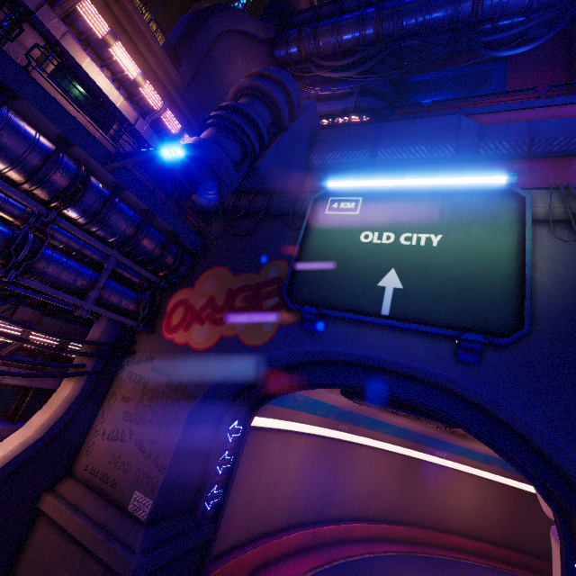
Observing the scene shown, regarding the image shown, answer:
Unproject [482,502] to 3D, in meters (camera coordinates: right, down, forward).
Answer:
(22.94, 25.27, 33.91)

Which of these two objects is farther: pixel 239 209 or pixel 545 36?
pixel 545 36

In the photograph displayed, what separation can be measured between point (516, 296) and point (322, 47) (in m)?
33.4

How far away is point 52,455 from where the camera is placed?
36.7 feet

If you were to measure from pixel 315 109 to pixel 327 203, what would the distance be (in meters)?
8.67

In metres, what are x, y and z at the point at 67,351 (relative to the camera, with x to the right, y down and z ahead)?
(-8.20, 2.36, 10.73)

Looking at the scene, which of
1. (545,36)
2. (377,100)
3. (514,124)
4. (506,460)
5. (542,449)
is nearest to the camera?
(542,449)

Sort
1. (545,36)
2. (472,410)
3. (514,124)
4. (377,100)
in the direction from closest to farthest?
(472,410) < (514,124) < (545,36) < (377,100)

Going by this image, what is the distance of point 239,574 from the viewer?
1598 cm

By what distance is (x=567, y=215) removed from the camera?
938 cm

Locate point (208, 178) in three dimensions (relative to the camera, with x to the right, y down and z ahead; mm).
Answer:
(-3368, -4624, 12180)

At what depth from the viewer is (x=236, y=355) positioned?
1153 cm

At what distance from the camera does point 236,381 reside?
1230 centimetres

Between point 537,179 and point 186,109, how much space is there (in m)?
21.3

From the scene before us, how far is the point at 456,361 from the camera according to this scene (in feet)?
29.1

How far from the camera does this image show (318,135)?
17.6 meters

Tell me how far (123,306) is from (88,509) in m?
7.53

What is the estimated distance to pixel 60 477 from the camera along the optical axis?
11562 millimetres

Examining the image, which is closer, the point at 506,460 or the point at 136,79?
the point at 506,460

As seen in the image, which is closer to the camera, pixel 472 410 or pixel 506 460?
pixel 472 410

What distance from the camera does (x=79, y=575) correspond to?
9555 mm

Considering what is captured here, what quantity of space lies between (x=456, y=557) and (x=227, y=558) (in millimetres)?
27760

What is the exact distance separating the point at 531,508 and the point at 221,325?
151 feet
